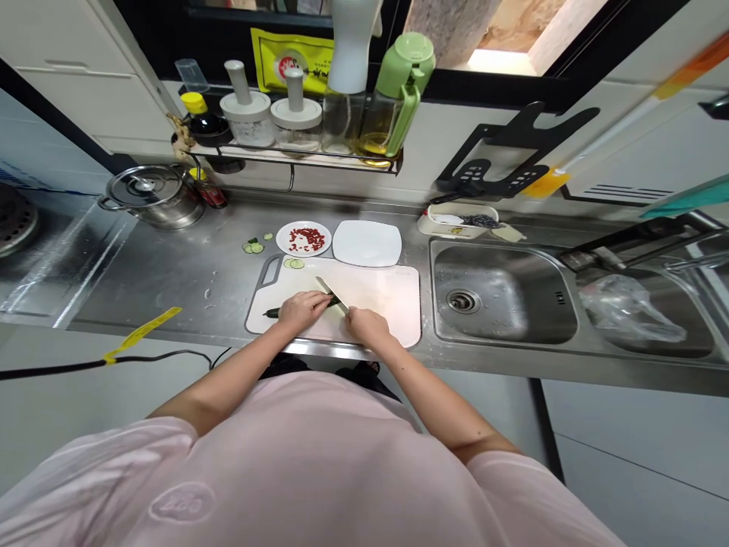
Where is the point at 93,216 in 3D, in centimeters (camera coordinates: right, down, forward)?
(-74.8, -20.8, 54.9)

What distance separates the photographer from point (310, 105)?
0.346 m

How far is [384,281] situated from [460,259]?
0.350m

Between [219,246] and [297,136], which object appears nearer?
[297,136]

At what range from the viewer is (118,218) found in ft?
1.856

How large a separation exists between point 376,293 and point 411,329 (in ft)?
0.423

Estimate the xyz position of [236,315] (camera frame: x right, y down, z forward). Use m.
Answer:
(-0.295, 0.130, 0.519)

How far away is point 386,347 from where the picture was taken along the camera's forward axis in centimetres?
41.5

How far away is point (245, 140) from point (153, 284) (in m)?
0.491

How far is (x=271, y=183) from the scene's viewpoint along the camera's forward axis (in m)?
0.601

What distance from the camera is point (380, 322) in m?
0.460

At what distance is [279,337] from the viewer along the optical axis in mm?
428

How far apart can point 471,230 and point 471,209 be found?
75 mm

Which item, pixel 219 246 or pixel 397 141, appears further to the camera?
pixel 219 246

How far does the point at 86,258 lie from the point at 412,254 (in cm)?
85.5

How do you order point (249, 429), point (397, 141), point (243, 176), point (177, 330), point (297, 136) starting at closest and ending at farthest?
point (249, 429) < point (397, 141) < point (297, 136) < point (177, 330) < point (243, 176)

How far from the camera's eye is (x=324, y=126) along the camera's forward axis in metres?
0.377

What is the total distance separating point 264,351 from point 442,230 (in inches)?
23.04

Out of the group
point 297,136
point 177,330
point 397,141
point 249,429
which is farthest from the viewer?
point 177,330

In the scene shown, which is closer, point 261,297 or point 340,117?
point 340,117

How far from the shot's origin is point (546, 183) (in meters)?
0.585

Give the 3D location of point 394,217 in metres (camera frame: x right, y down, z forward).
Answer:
(0.081, -0.210, 0.703)

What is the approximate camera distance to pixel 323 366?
1076mm
